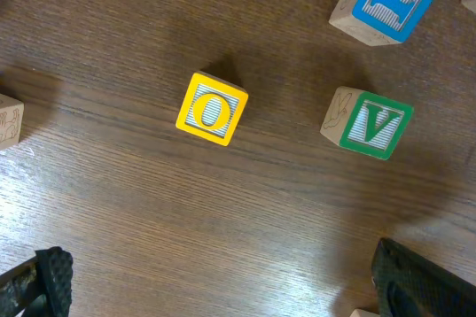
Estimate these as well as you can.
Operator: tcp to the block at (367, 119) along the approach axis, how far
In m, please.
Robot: I'd say 0.072m.
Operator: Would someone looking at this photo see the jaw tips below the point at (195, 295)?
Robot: No.
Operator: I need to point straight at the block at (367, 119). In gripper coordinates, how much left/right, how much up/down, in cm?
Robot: Shift 8.0cm to the right and 2.6cm up.
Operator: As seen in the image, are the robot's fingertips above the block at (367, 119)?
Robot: No.
